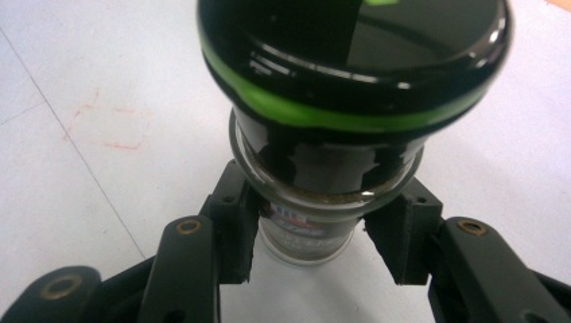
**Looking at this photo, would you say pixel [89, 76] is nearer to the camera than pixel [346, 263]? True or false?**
False.

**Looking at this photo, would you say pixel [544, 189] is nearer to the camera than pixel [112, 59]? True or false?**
True.

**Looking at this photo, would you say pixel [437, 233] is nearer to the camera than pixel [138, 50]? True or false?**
True.

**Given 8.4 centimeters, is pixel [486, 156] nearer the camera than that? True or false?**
False.

